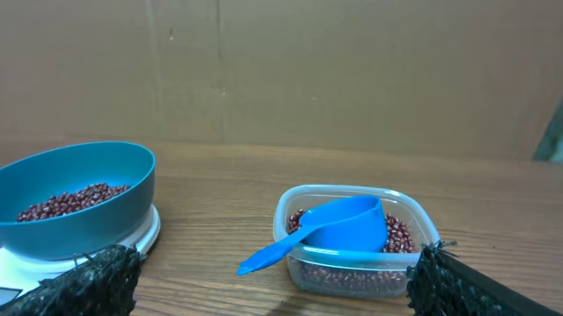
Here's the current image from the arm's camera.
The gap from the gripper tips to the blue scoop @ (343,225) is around 17.2 cm.
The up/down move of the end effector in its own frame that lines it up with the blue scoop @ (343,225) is 9.0 cm down.
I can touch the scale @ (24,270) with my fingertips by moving 25.3 cm left, 14.8 cm down and 13.4 cm forward.
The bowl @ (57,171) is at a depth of 35.5 cm.
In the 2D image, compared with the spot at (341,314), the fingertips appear higher.
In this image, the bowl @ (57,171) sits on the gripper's left.
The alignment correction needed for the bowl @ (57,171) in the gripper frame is 28.0 cm left and 9.4 cm down.
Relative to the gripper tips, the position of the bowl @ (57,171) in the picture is higher.
